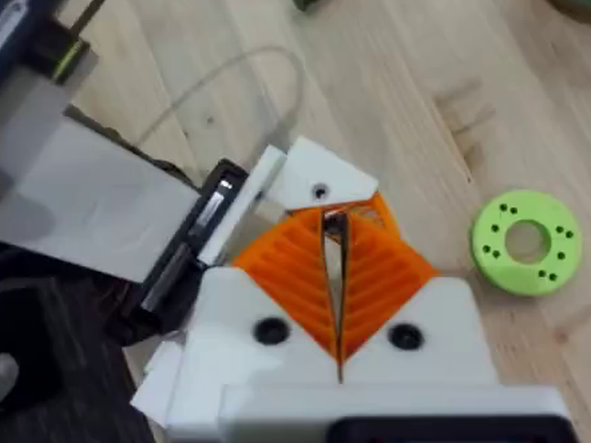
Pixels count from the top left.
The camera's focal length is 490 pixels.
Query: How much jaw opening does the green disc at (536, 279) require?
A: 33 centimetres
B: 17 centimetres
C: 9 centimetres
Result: C
